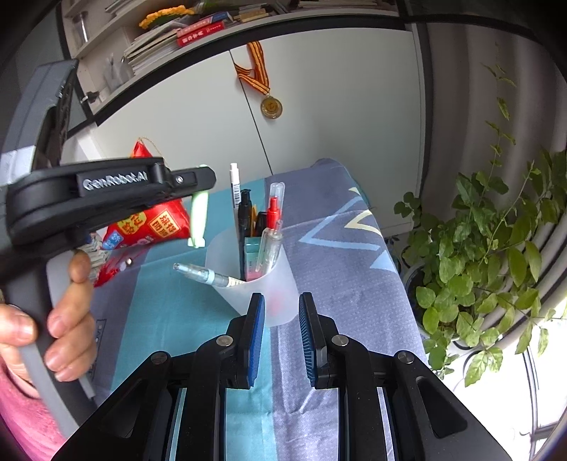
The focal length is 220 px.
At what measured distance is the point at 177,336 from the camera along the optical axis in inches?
9.54

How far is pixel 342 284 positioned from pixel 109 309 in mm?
406

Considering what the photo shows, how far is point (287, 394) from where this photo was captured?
6.69 inches

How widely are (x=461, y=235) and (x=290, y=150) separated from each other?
50.0cm

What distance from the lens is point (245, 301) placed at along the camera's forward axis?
0.586 ft

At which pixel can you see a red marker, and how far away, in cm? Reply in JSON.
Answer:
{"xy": [274, 213], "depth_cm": 15.2}

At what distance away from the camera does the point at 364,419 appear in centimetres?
4.1

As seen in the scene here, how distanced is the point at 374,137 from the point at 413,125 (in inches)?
5.95

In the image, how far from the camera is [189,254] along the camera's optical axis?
340 millimetres

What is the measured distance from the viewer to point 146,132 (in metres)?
0.508

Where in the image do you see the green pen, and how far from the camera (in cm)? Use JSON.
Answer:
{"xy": [198, 220], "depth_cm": 15.9}

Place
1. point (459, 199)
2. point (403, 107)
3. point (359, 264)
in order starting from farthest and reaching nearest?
1. point (403, 107)
2. point (459, 199)
3. point (359, 264)

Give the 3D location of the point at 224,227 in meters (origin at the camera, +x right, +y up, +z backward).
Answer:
(-0.097, 0.026, -0.367)

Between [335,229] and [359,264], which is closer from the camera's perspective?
[359,264]

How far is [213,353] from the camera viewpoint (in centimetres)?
7.2

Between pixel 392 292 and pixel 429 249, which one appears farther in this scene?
pixel 429 249

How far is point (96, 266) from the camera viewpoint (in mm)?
978

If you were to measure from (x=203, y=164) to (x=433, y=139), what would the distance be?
0.792 metres

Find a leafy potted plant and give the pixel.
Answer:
[478,255]

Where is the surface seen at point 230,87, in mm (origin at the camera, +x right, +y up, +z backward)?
(-132, 404, -457)

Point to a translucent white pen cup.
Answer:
[252,287]
